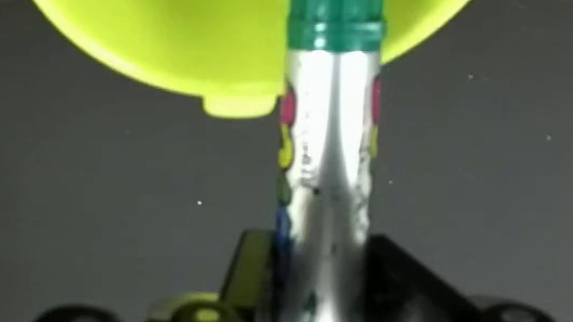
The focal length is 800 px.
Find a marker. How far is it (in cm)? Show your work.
Location: (304, 281)
Opposite edges: (281, 140), (376, 146)
Size in the image = √((376 − 281)² + (146 − 140)²) = 95 px
Actual size ≈ 1.7 cm
Depth = focal length × actual size ÷ size in the image = 800 × 1.7 ÷ 95 = 14.3 cm
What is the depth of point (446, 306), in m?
0.13
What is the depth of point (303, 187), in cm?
14.5
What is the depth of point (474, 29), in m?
0.28
